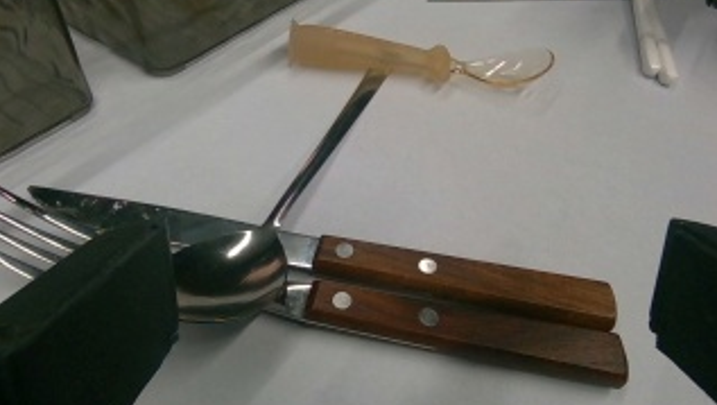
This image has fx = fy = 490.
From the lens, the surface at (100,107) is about 21 centimeters away.
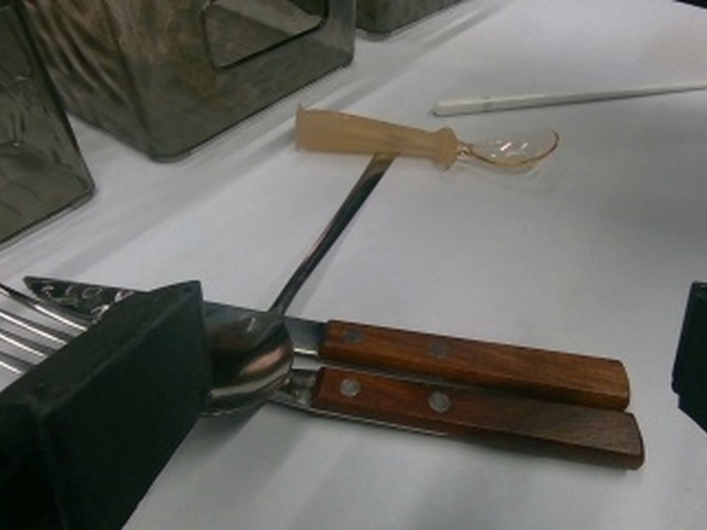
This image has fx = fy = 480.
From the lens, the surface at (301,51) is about 26 centimeters away.
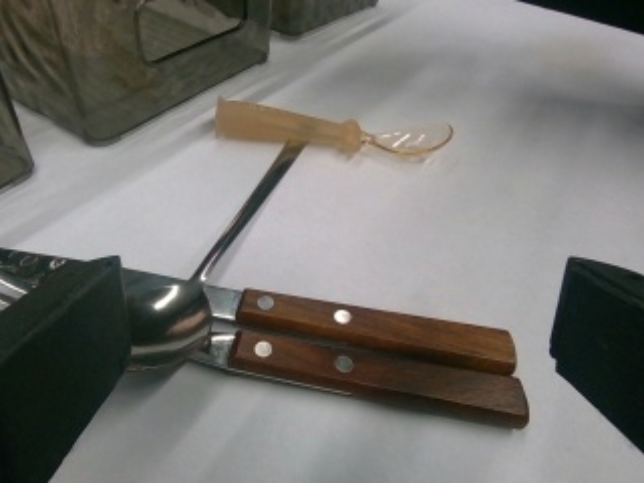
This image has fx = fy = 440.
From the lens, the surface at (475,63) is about 36 centimeters away.
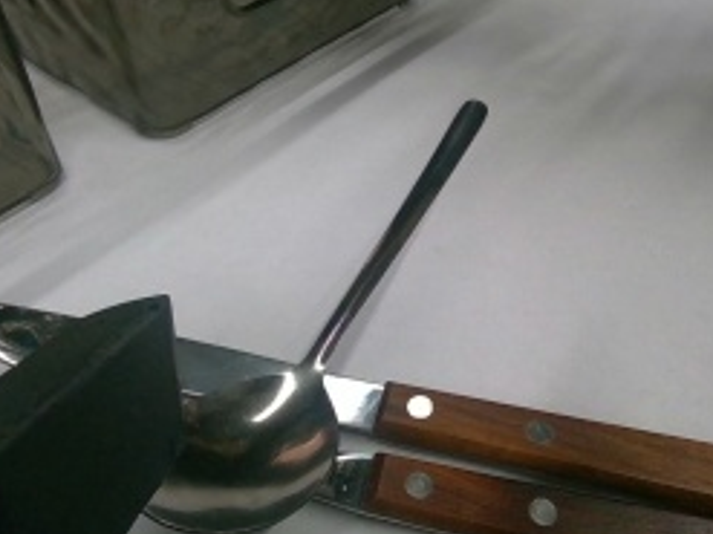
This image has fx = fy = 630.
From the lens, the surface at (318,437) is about 13 centimeters away.
